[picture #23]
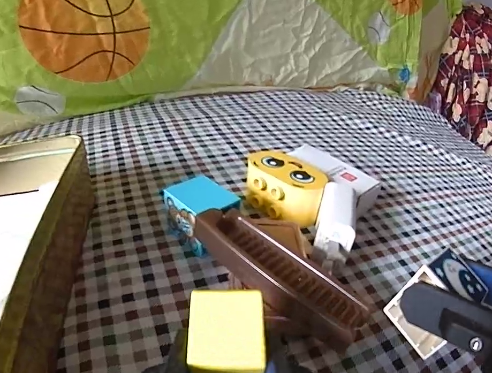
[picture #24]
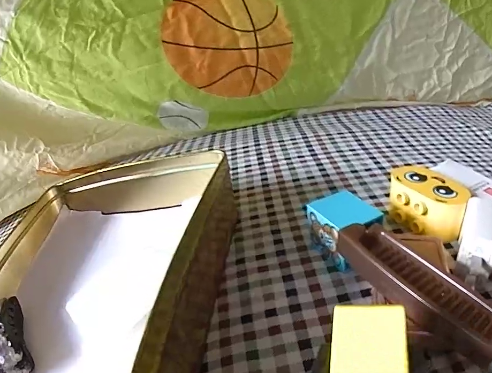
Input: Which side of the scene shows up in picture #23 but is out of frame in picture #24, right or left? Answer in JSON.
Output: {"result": "right"}
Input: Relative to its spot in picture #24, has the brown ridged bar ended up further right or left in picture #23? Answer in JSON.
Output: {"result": "left"}
